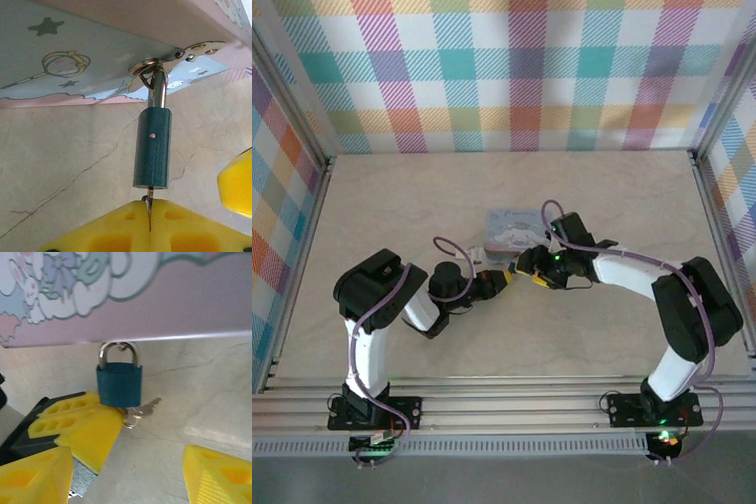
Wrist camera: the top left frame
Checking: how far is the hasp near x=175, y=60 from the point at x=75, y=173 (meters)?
Approximately 0.062 metres

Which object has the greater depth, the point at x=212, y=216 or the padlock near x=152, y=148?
The point at x=212, y=216

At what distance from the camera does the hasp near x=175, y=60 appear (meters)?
Approximately 0.097 metres

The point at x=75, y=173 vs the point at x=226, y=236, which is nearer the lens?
The point at x=226, y=236

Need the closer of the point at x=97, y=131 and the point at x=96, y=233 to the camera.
The point at x=96, y=233

